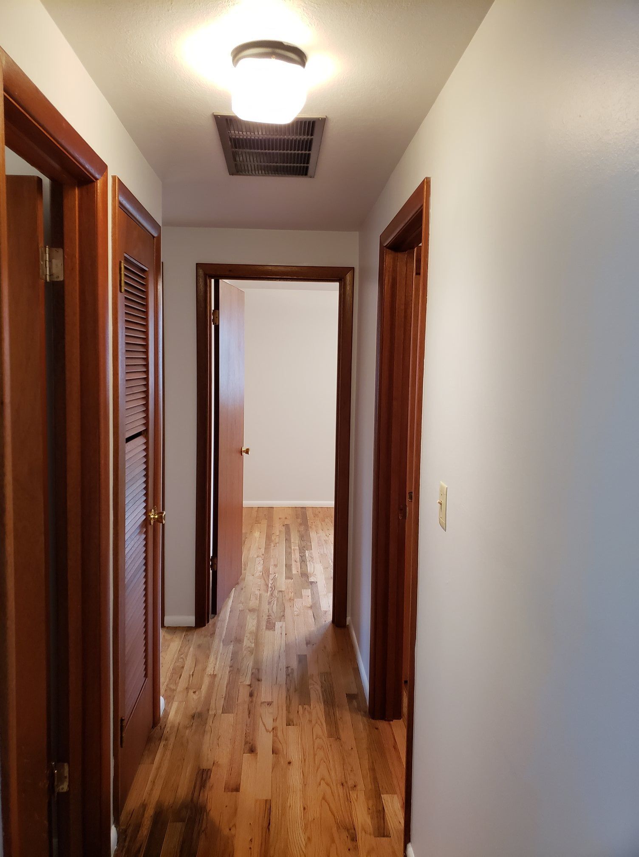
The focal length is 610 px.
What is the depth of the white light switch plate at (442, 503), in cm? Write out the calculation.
Edge pixels: (443, 482), (441, 528)
Actual size ≈ 11.7 cm
Size in pixels = √((443 - 441)² + (528 - 482)²) = 46 px
Depth = focal length · actual size / size in pixels = 610 · 11.7 / 46 = 155.2 cm
